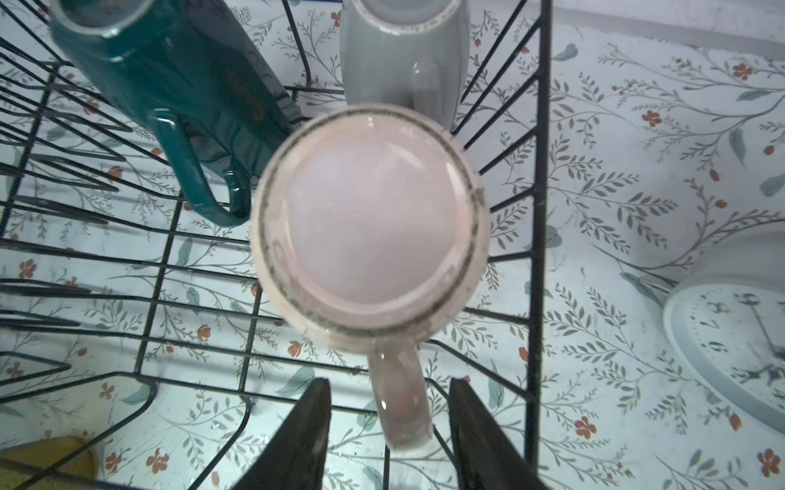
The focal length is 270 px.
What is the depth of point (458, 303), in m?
0.087
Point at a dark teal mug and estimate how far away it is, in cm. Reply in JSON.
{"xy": [170, 56], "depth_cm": 12.5}
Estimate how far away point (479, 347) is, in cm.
21.7
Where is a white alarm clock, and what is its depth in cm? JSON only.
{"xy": [704, 300], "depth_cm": 17.7}
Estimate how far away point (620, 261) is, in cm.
22.3
